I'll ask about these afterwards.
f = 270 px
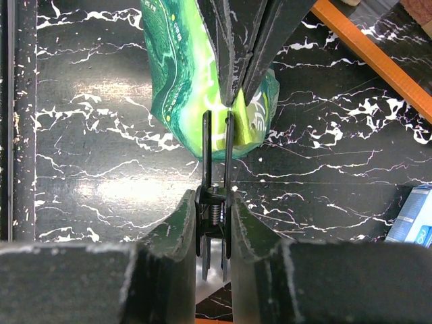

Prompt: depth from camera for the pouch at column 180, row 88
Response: The distance from the camera to the pouch at column 180, row 88 is 0.191 m.

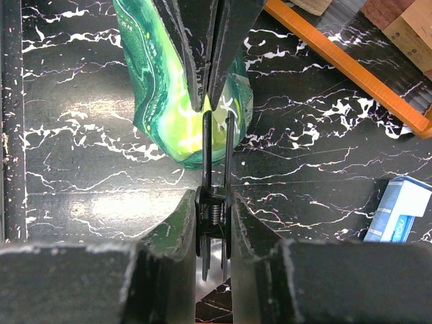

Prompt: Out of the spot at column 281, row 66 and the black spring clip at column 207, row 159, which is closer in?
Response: When the spot at column 281, row 66 and the black spring clip at column 207, row 159 are compared by distance to the camera, the closer is the black spring clip at column 207, row 159.

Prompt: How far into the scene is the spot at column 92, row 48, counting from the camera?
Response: Seen from the camera, the spot at column 92, row 48 lies at a depth of 0.355 m.

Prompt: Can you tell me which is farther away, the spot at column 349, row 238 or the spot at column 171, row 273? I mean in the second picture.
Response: Of the spot at column 349, row 238 and the spot at column 171, row 273, the one farther from the camera is the spot at column 349, row 238.

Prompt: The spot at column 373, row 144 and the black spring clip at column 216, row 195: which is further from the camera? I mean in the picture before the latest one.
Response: Of the spot at column 373, row 144 and the black spring clip at column 216, row 195, the more distant from the viewpoint is the spot at column 373, row 144.

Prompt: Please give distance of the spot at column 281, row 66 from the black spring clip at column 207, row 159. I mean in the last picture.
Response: From the spot at column 281, row 66 to the black spring clip at column 207, row 159 it is 0.272 m.

